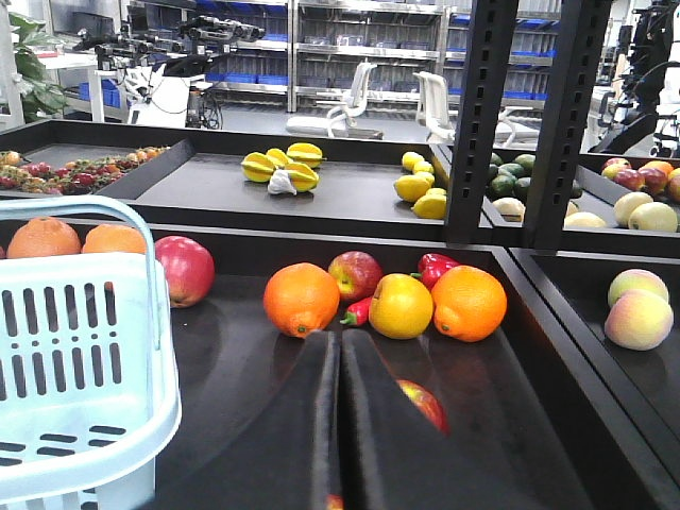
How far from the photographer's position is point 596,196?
1.41 m

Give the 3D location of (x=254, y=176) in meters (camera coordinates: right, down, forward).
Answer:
(-0.205, -0.156, 1.320)

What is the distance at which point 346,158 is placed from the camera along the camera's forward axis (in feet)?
5.18

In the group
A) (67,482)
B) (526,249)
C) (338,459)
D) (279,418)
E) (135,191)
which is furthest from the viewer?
(135,191)

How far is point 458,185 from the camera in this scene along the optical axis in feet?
2.65

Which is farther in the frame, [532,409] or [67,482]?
[532,409]

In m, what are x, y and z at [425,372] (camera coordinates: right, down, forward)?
(0.104, 0.155, 0.614)

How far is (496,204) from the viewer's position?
1.04 meters

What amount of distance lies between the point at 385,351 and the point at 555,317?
0.21 metres

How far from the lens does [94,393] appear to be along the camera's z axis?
1.723 feet

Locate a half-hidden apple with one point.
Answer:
(425, 405)

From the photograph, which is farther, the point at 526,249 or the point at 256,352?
the point at 526,249

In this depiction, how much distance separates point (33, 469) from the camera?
0.26 m

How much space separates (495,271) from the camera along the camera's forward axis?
773 mm

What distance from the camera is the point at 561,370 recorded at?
0.54 m

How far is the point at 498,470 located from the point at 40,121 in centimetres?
156.0

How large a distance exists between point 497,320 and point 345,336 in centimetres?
58.8

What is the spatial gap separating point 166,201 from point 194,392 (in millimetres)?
674
